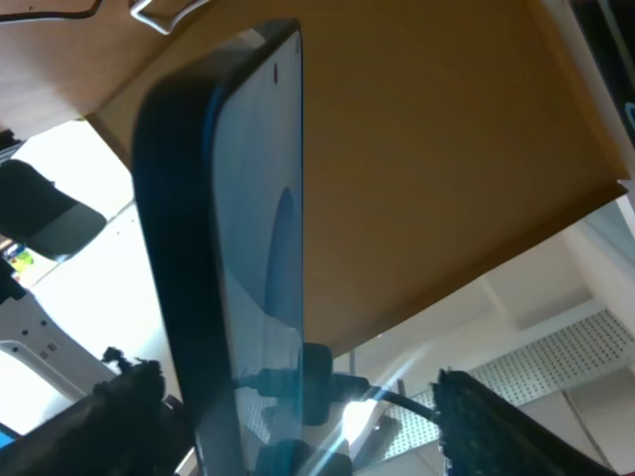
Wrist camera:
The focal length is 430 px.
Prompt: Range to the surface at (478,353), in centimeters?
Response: 326.6 centimeters

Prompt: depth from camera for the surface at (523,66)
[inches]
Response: 34.9 inches

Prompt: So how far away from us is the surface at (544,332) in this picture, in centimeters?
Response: 313.6 centimeters

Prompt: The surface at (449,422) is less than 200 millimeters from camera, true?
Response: yes

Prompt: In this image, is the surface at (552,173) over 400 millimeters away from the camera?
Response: yes

